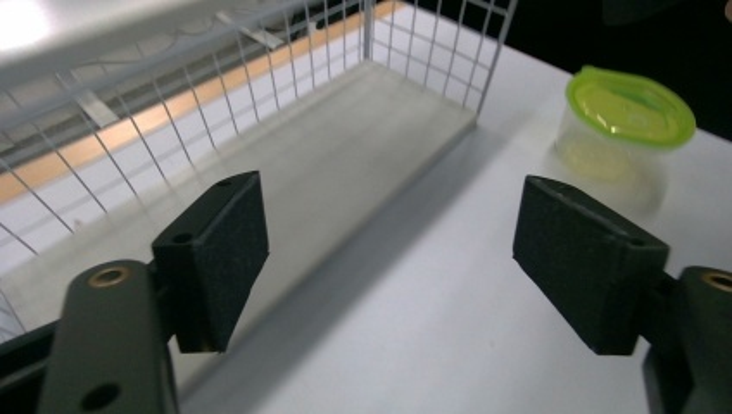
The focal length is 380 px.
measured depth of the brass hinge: Brass hinge not found.
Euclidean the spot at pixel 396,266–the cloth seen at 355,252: Not in the image.
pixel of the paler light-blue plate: No paler light-blue plate visible.
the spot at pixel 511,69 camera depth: 18.5 inches.
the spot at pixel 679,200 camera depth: 13.6 inches.
